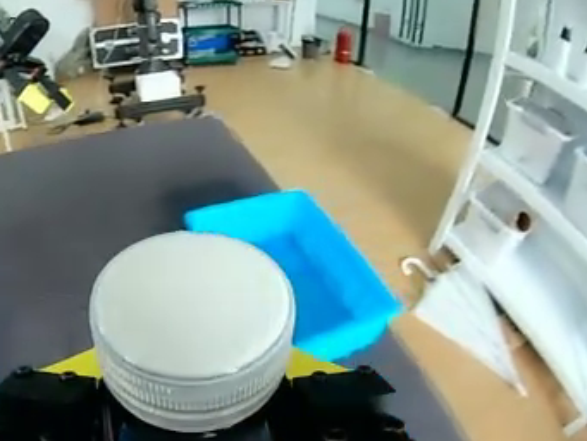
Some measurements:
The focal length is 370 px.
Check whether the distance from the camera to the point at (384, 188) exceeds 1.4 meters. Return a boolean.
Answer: true
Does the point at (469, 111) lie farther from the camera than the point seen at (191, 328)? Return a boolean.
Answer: true
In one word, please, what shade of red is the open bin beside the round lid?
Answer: Blue
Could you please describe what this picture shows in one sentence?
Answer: A gripper holds a round white-lidded object near an open bin on a dark surface, with shelves, a folded umbrella and robotic equipment around the room.
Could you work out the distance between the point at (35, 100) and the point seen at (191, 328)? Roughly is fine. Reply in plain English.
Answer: Approximately 0.5 meters.
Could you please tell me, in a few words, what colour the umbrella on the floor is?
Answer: It is white.
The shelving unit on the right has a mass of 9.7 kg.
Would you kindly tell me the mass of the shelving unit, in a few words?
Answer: It is 9.7 kg.
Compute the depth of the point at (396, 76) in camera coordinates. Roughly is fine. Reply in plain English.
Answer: About 3.8 meters.
